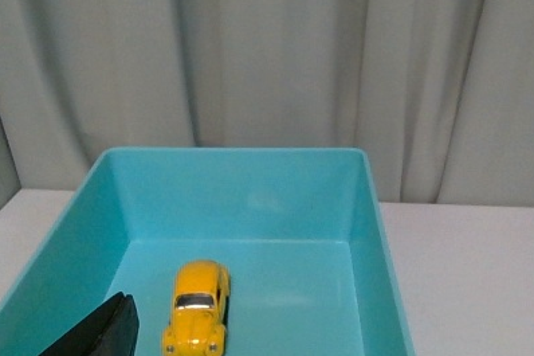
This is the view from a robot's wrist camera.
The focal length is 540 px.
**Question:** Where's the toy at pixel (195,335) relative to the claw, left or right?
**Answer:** Hmm, left.

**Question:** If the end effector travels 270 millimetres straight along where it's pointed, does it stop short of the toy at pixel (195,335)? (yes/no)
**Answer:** No

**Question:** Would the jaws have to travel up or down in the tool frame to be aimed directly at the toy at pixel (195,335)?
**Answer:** The gripper should go down.

